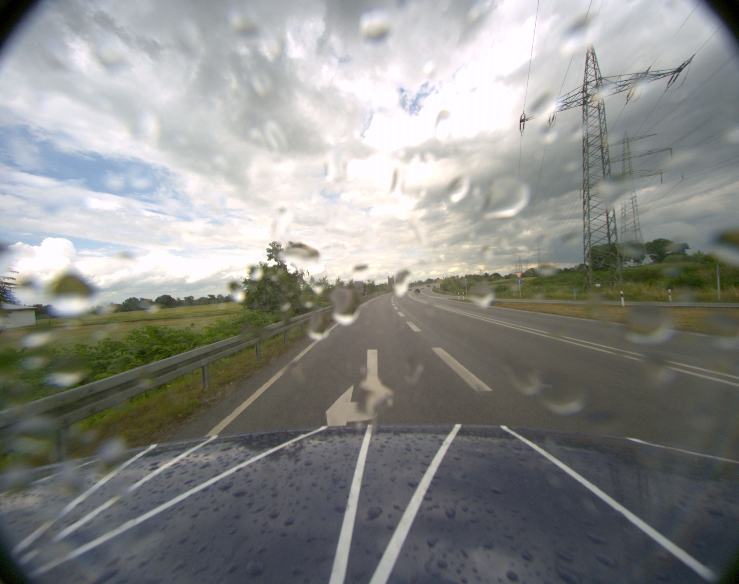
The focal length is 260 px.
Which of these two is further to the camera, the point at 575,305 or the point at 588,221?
the point at 588,221

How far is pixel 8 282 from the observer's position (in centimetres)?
4794

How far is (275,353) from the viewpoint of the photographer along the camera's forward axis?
744 centimetres

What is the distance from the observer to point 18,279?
49.8 metres

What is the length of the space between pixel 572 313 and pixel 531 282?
64.9 meters

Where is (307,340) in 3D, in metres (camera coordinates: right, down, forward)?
(-2.32, 1.65, 9.47)

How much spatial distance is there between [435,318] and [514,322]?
166 inches

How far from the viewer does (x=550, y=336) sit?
28.5 ft

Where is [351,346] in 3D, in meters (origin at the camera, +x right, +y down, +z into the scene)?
(-0.58, 1.59, 7.91)

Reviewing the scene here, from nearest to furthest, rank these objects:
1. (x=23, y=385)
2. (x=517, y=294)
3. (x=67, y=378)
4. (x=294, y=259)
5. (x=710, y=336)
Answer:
(x=23, y=385), (x=67, y=378), (x=710, y=336), (x=517, y=294), (x=294, y=259)

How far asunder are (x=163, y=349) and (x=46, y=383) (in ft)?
10.7

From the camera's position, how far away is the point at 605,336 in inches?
335

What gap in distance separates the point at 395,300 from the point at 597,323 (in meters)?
26.7

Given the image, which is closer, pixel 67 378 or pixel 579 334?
pixel 67 378

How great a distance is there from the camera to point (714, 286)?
23.5m

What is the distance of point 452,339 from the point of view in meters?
8.77

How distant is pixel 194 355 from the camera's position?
844cm

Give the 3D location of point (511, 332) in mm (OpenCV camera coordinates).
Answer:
(5259, 1420, 9676)

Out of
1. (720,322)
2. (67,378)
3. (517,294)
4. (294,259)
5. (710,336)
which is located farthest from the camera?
(294,259)

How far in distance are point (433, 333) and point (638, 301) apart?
81.9 feet

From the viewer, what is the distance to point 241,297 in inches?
790

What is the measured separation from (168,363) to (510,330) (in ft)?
38.4

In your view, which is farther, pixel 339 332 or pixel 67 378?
pixel 339 332
